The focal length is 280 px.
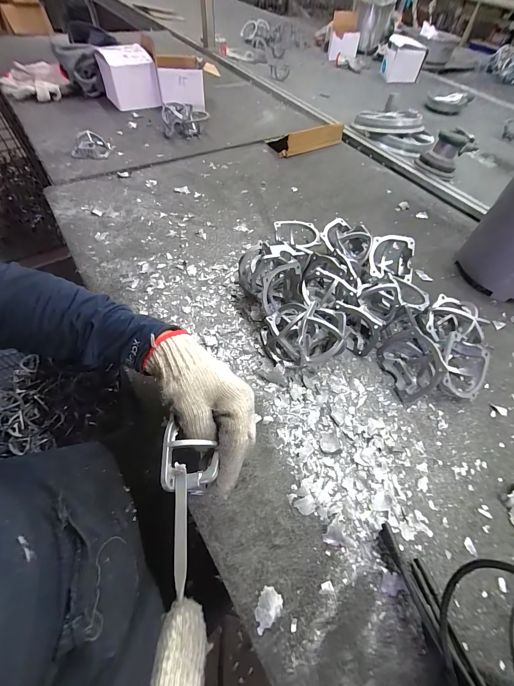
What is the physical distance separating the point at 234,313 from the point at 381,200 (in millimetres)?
514

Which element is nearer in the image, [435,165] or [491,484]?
[491,484]

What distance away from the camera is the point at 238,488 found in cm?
31.4

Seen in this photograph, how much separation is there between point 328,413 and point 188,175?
66.1 centimetres

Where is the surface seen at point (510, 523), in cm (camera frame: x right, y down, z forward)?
(28.5, 20.3, 31.4)

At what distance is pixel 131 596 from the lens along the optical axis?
0.35 m

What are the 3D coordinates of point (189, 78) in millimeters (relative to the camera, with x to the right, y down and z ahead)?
(-210, -827, 872)

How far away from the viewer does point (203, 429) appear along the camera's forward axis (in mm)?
272

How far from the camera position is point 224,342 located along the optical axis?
1.387 ft

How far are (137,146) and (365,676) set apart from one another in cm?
105.3

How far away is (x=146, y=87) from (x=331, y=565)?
1252 mm

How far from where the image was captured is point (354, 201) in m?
0.68

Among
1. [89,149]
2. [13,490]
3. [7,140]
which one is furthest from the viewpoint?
[7,140]

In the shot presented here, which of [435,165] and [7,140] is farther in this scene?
[7,140]

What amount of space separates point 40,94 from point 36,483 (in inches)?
45.02

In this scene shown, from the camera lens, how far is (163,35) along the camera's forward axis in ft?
5.10

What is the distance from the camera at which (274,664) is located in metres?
0.24

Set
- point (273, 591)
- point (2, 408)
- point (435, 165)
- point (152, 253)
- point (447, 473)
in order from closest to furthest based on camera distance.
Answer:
point (273, 591)
point (447, 473)
point (152, 253)
point (435, 165)
point (2, 408)

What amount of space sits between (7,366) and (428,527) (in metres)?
1.26

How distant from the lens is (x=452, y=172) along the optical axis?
76.2cm

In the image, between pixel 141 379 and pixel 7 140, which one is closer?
pixel 141 379

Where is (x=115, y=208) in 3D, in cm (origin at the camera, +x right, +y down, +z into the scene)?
(-29.8, -28.4, 59.0)

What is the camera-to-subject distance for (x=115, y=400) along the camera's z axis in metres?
0.98
